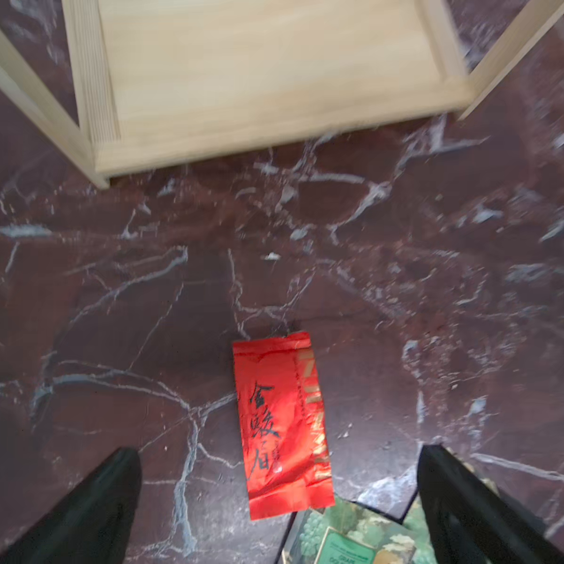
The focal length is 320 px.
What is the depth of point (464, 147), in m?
0.27
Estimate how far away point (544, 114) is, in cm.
28.4
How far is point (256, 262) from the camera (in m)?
0.24
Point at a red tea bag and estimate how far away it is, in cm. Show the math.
Pixel: (280, 396)
Endpoints: (241, 430), (323, 421)
Apparent span = √((323 − 241)² + (430 − 421)²) = 82 px
Actual span ≈ 5.3 cm
Depth = focal length × actual span / apparent span = 320 × 5.3 / 82 = 20.7 cm
